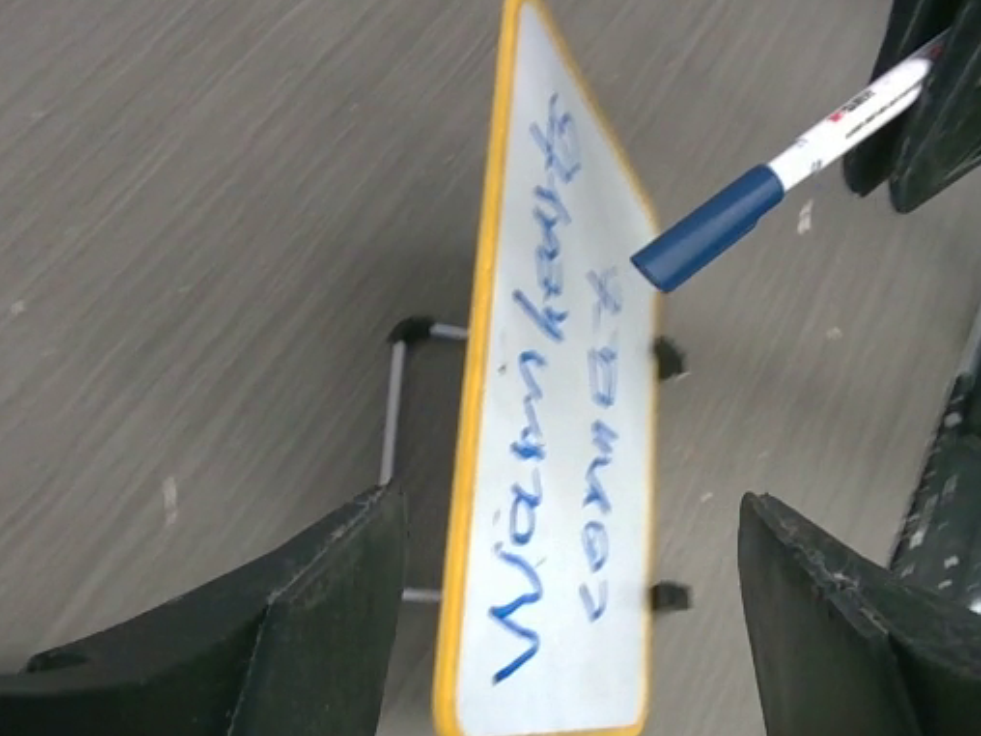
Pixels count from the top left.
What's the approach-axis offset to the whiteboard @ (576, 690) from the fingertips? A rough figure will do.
I'd say 5 cm.
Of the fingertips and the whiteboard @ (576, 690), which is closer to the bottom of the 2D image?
The whiteboard @ (576, 690) is nearer the bottom of the 2D image than the fingertips.
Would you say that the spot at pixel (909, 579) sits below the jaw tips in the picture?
Yes.
